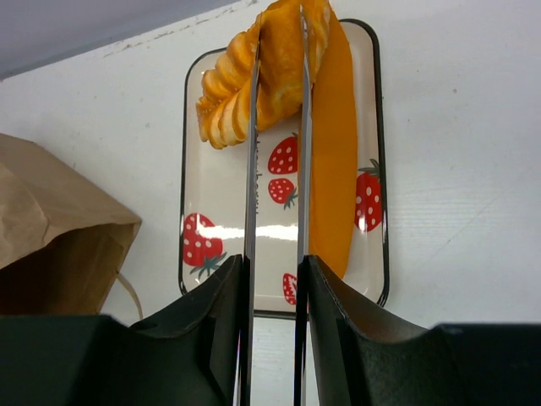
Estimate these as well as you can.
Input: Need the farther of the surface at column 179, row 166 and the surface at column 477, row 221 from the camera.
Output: the surface at column 179, row 166
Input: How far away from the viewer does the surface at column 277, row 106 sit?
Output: 249 mm
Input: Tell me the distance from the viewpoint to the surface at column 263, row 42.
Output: 226 mm
